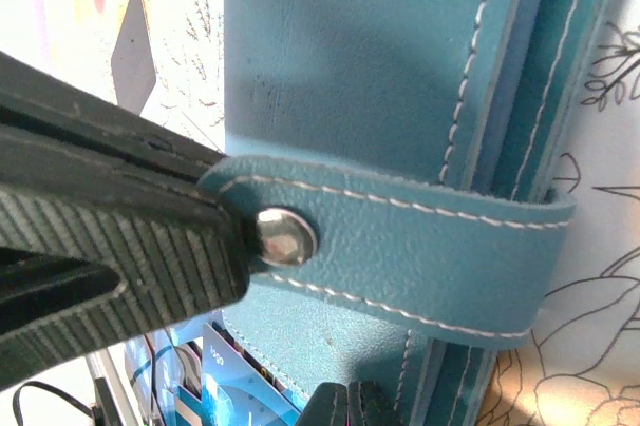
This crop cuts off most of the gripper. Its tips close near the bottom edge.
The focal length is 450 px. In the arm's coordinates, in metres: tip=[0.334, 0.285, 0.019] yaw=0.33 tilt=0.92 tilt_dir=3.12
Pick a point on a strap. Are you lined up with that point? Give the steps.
Strap: at (435, 255)
Going straight down, the gripper lands at: (397, 388)
Error right in the picture: about 0.032 m
Error up in the picture: about 0.039 m
Picture right, in the arm's axes = (cos(yaw), sin(yaw)) = (cos(0.33), sin(0.33)) = (0.946, 0.324)
Picture up, in the arm's axes = (-sin(yaw), cos(yaw)) = (-0.324, 0.946)
Move = error right * picture right + error up * picture up = 0.032 * (0.946, 0.324) + 0.039 * (-0.324, 0.946) = (0.018, 0.047) m
New position = tip + move = (0.334, 0.285) + (0.018, 0.047) = (0.352, 0.332) m
Distance to move = sqrt(0.018^2 + 0.047^2) = 0.050 m
Lined up (within 0.02 m)? 0.050 >= 0.02, so no
